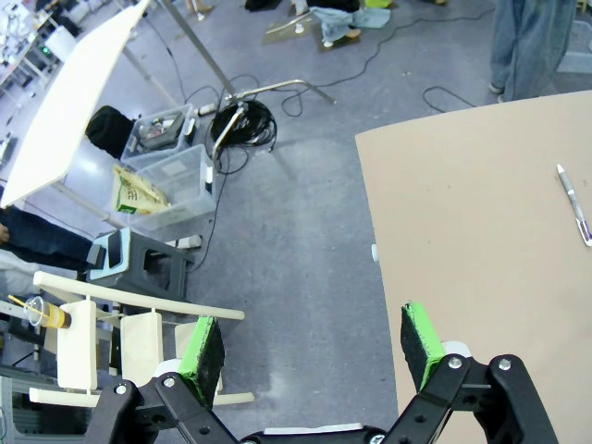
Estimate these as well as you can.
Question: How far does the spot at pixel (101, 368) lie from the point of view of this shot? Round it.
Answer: Approximately 65 in.

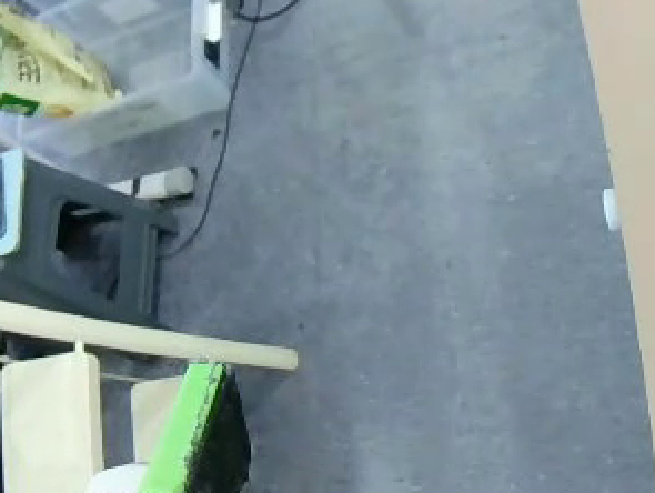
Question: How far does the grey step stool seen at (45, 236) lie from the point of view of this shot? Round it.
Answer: Approximately 57 in.

